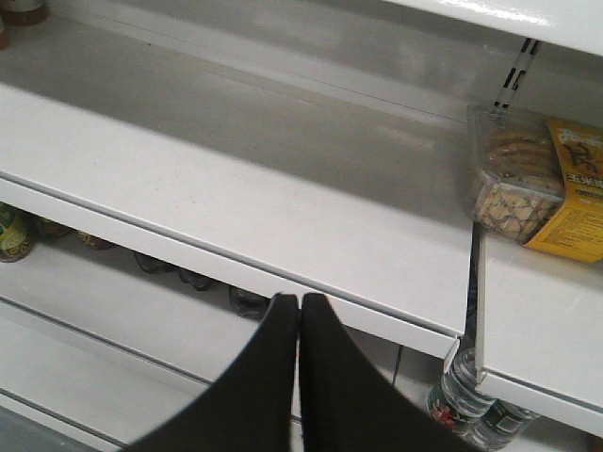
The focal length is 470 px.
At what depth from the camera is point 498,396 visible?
405mm

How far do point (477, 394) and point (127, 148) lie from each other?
488 mm

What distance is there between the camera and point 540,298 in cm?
46.0

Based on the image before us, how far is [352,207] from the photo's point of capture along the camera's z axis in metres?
0.527

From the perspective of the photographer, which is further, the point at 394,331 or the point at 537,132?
the point at 537,132

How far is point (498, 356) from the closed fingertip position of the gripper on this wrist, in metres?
0.346

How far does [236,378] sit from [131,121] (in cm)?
57.6

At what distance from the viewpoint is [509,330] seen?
16.83 inches

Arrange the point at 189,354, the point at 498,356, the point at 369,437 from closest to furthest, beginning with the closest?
the point at 369,437, the point at 498,356, the point at 189,354

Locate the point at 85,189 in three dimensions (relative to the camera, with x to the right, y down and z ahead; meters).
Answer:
(-0.231, -0.024, 0.497)

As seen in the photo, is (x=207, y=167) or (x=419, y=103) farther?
(x=419, y=103)

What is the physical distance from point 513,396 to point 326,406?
395 millimetres

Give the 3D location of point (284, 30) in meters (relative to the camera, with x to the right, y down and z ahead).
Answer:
(-0.026, -0.260, 0.665)

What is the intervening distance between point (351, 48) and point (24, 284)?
612mm

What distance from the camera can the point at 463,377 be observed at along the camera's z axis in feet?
1.394

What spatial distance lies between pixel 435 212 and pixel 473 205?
0.146 feet

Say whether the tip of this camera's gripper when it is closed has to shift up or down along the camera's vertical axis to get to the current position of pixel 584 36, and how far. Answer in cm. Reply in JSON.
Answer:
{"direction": "up", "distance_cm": 11.8}

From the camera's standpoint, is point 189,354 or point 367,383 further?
point 189,354

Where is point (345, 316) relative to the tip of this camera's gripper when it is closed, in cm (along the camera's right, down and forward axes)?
(4.1, 7.0, 32.4)

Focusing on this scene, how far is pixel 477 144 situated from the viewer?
499 millimetres

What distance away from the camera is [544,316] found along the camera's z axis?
17.47 inches

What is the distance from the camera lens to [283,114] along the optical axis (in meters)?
0.649

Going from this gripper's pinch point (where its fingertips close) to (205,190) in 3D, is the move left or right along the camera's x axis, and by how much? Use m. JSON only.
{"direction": "left", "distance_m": 0.107}

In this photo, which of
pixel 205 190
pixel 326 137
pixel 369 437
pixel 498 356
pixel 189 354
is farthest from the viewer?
pixel 189 354

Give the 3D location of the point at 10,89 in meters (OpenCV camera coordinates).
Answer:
(-0.382, -0.161, 0.611)

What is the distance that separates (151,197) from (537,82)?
1.610ft

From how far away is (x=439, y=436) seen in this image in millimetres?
61
